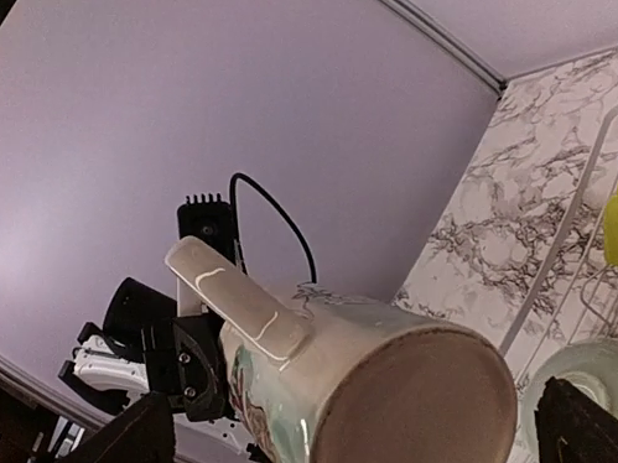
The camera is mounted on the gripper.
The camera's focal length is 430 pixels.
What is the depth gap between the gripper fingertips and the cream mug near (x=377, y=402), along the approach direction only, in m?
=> 0.007 meters.
